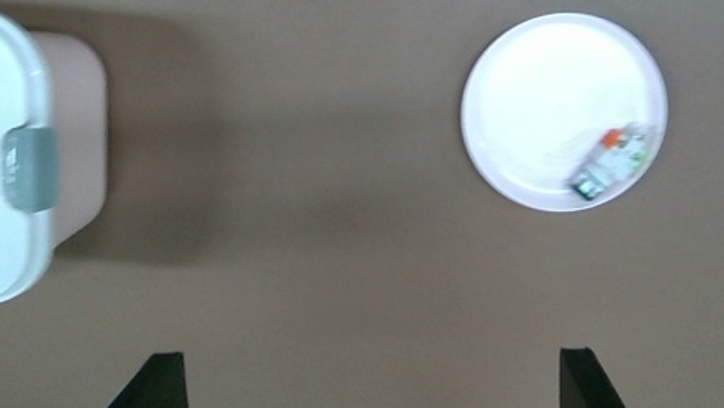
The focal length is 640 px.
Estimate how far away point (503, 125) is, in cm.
60.3
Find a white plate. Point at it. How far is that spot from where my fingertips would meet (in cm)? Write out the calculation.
Where the fingertips would meet: pixel (373, 362), depth ≈ 16.4 cm
White plate: pixel (565, 79), depth ≈ 59.3 cm
Ahead = object depth - fingertip depth = 59.3 - 16.4 = 42.9 cm
Right of the fingertips ≈ 15.2 cm
Down from the fingertips ≈ -10.9 cm
Straight-line distance = √(ahead² + right² + down²) = √(42.9² + 15.2² + (-10.9)²) = 46.8 cm
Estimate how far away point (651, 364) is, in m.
0.633
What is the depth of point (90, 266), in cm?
66.0
